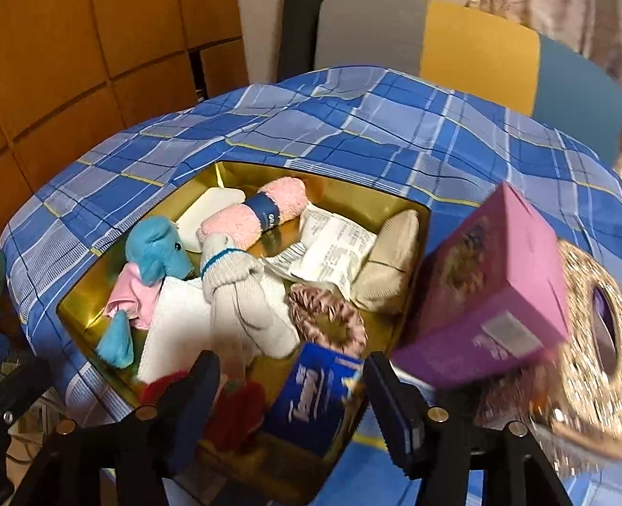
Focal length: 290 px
[request] How far does point 246,303 lie from the point of view of this shot, in centimeters? Leave out the unit.
[reply] 21.8
[request] Can the camera see the purple box right now? Answer yes or no.
[reply] yes
[request] Distance from point 371,255 to the grey sock near 245,302, in centimeters? Leave out the unit.
[reply] 12.8
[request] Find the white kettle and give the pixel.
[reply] not visible
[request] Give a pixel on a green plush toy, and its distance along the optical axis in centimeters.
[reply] not in this picture
[request] At which pixel can you see the brown scrunchie, and how far away, in centimeters?
[reply] 326,318, 21.9 centimetres
